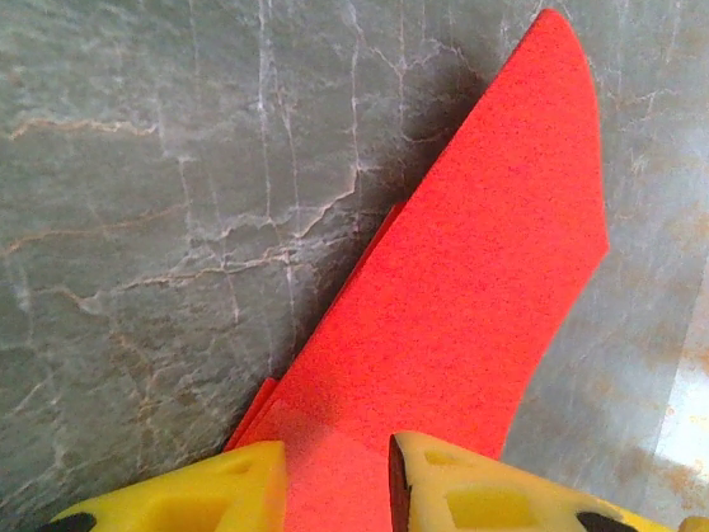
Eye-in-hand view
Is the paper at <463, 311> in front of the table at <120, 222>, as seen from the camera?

No

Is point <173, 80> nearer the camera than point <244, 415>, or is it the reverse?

Point <173, 80>

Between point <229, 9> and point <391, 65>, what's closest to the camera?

Point <229, 9>

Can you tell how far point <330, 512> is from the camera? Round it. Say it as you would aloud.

Eleven centimetres

